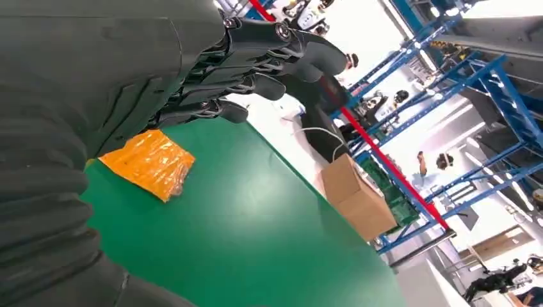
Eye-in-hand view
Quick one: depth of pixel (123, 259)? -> 10.6 in.
